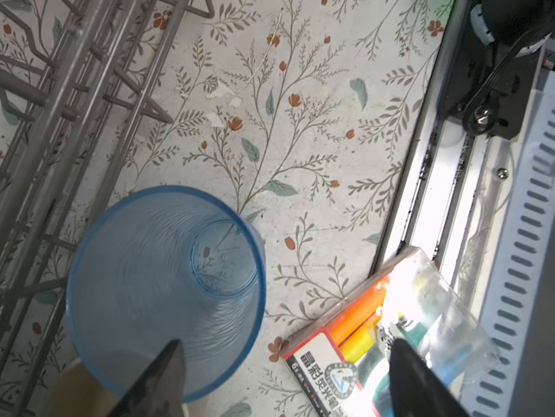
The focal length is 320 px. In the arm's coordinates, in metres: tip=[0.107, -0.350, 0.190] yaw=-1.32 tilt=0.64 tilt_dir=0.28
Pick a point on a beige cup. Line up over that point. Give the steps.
Beige cup: at (65, 404)
Going straight down, the gripper lands at: (286, 278)
Gap right in the image ≈ -0.113 m
Gap up in the image ≈ -0.044 m
Image right, in the arm's axes = (cos(yaw), sin(yaw)) = (cos(-1.32), sin(-1.32)) = (0.248, -0.969)
Image up, in the arm's axes = (-sin(yaw), cos(yaw)) = (0.969, 0.248)
Move = gap right × image right + gap up × image up = -0.113 × (0.248, -0.969) + (-0.044) × (0.969, 0.248) = (-0.071, 0.099) m
Goal = tip + move = (0.107, -0.350) + (-0.071, 0.099) = (0.036, -0.251) m
Distance to move = √((-0.071)² + 0.099²) = 0.122 m
Lined up before the move (within 0.02 m)? 0.122 ≥ 0.02, so no
